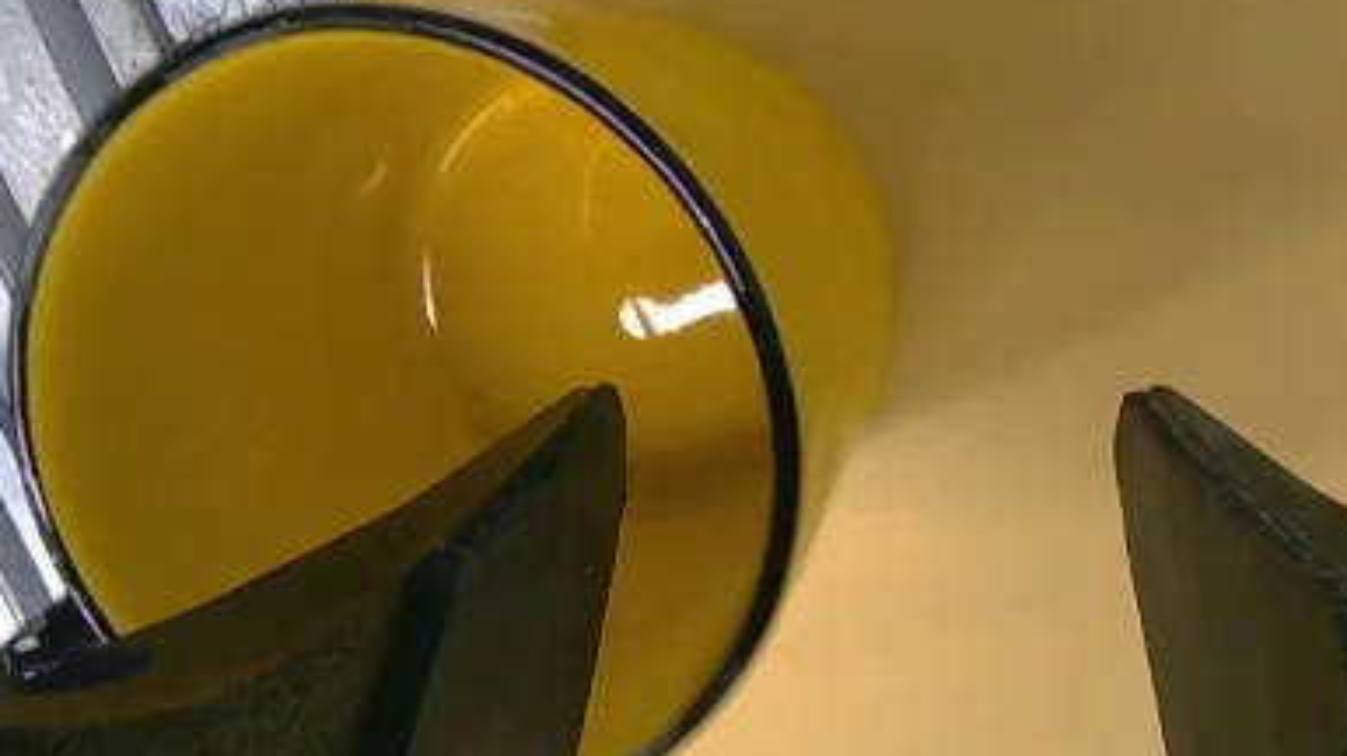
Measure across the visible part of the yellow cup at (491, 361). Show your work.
Actual size: about 8.4 cm
Edge pixels: (43, 209), (805, 468)
Size in the image = sqrt((805 - 43)^2 + (468 - 209)^2) = 805 px
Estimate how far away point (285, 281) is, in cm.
17.9
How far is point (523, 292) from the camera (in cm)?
20.9
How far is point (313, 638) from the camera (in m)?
0.078
